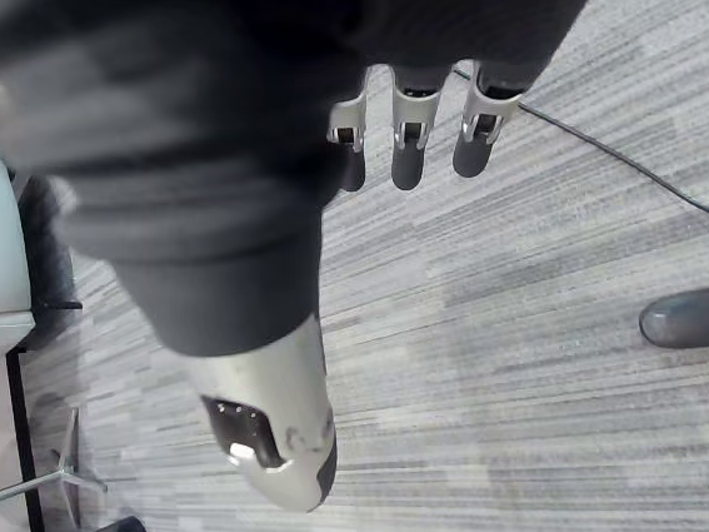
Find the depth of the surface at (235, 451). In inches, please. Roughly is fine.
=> 3 in
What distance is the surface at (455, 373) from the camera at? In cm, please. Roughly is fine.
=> 61 cm
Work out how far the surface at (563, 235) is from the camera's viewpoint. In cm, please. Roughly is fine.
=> 54 cm
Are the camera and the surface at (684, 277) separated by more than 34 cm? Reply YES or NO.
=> YES
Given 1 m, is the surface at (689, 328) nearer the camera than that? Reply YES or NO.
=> YES
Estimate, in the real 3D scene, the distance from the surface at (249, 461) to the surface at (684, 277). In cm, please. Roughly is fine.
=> 58 cm
